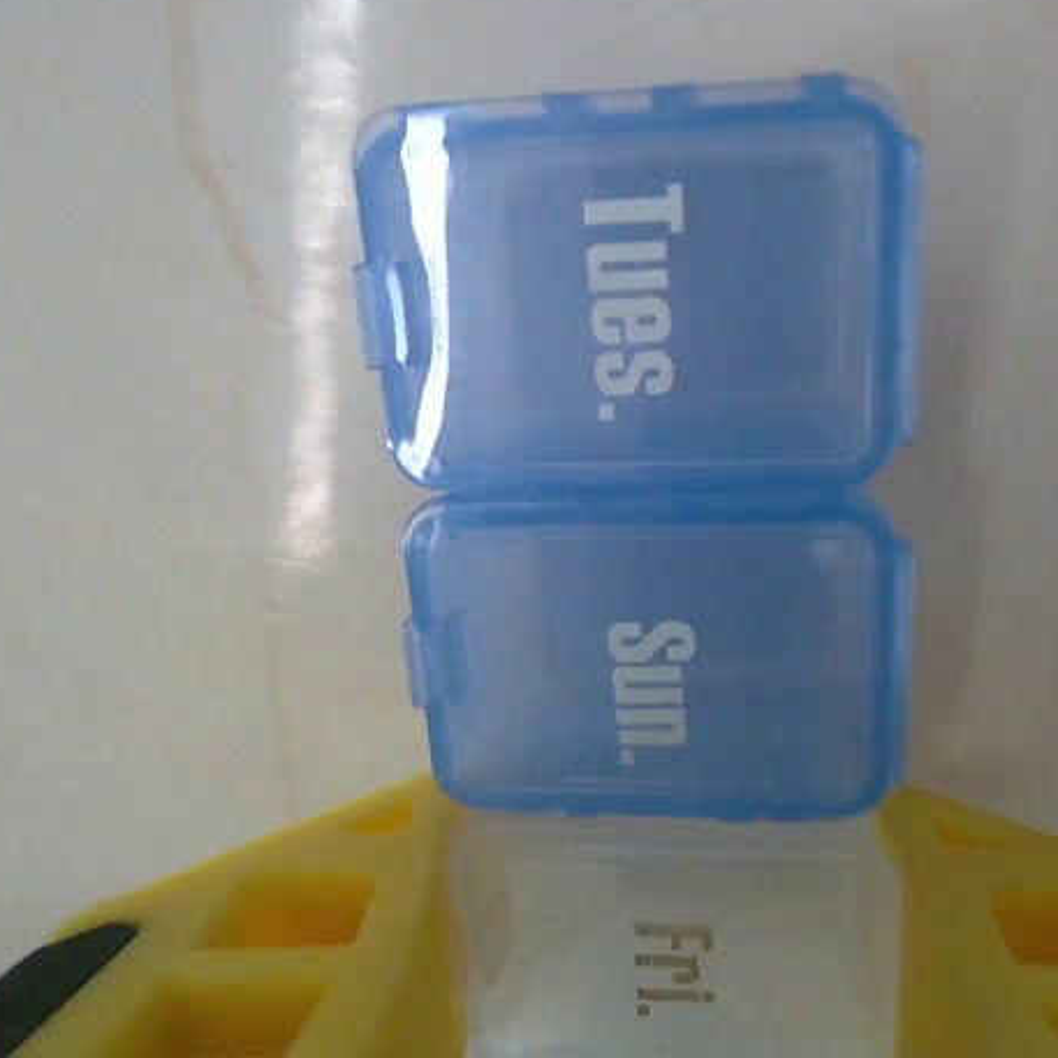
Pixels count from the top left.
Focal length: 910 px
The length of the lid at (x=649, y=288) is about 4.1 centimetres.
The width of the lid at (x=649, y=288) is 2.8 centimetres.
